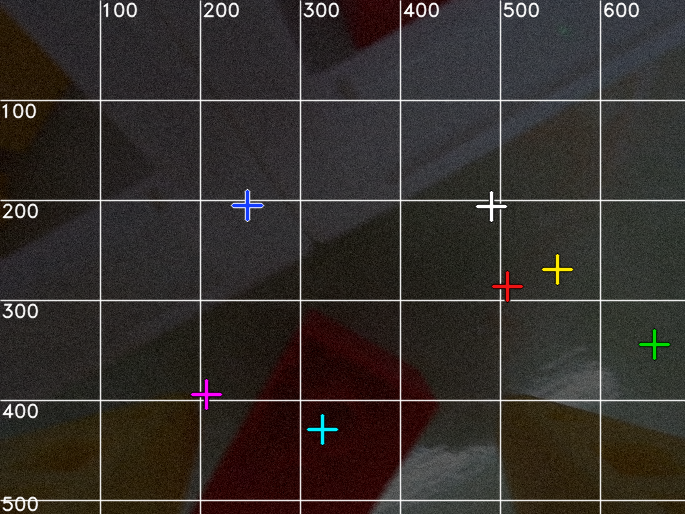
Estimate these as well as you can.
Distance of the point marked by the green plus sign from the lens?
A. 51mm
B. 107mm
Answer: B
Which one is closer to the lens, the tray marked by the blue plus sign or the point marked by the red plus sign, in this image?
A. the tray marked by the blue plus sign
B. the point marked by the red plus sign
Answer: A
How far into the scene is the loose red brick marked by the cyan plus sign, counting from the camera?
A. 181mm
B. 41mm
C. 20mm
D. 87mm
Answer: D
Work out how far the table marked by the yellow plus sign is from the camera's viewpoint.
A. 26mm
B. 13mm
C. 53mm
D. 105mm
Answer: D
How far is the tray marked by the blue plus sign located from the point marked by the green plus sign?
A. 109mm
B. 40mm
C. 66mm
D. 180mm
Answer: A
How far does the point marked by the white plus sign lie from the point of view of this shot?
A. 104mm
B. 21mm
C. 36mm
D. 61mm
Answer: A
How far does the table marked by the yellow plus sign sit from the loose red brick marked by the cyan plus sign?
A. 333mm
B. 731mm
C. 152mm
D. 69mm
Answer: D
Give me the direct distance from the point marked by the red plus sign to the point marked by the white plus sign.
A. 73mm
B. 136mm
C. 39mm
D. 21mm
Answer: D
